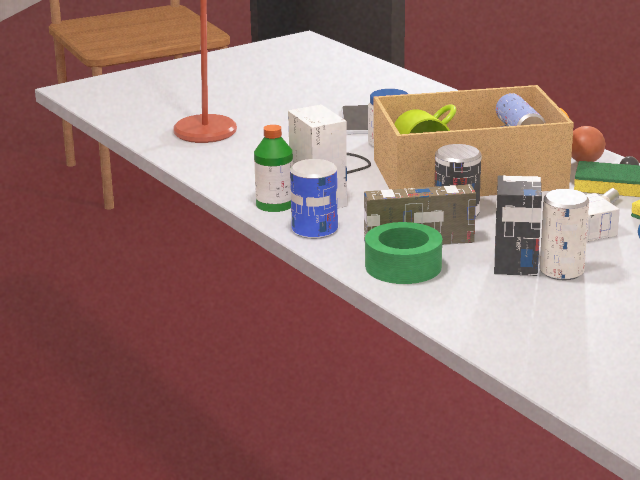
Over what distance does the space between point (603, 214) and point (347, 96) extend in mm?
801

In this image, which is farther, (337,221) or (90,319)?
(90,319)

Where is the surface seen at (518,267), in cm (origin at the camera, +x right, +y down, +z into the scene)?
(29.5, 4.1, 202.9)

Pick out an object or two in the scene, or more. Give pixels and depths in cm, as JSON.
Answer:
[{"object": "can", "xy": [564, 234], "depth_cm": 198.2}, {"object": "bottle", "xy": [273, 171], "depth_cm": 223.1}]

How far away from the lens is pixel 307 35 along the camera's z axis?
3.176m

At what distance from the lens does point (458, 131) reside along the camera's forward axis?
2.249m

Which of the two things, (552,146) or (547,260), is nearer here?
(547,260)

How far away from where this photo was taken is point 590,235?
2.133 meters

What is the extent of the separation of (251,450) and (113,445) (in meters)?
0.292

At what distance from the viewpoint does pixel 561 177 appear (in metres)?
2.315

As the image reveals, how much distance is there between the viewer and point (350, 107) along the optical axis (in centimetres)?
269.6

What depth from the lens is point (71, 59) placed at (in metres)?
5.299

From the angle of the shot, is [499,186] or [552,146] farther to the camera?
[552,146]

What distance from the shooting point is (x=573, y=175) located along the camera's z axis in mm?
2381

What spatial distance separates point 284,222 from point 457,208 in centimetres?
29.3

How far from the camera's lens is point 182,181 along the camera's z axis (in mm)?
2391

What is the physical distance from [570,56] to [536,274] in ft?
10.949

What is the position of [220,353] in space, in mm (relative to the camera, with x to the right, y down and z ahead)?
(-234, 266, 3205)
